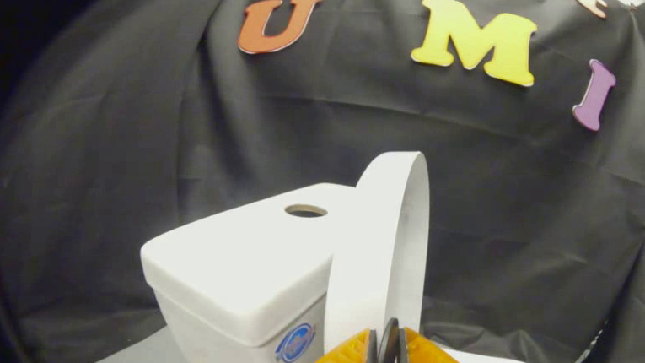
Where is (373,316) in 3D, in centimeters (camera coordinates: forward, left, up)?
(11.8, -2.3, -7.7)

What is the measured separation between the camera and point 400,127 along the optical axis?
2.797 feet

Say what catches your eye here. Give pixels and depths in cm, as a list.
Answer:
- small round sticker [295,344]: 16.4 cm
- toilet lid [382,248]: 13.2 cm
- tank [238,273]: 16.3 cm

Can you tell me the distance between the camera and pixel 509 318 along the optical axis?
0.785 meters

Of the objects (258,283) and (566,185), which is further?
(566,185)

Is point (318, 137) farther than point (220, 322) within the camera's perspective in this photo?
Yes

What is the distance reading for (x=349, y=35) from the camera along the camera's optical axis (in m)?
0.833

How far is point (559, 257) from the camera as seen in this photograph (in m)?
0.686

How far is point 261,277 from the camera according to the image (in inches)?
6.37

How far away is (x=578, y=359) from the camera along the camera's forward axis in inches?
20.76

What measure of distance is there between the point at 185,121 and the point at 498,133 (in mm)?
1200

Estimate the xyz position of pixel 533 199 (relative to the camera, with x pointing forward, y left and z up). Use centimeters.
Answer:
(73.0, -71.6, -4.3)

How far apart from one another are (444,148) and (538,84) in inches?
17.33

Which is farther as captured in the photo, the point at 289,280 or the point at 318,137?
the point at 318,137

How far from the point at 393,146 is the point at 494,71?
1.510ft

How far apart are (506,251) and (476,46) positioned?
856mm

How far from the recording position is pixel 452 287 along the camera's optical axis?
0.893 metres

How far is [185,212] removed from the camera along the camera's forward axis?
44.26 inches
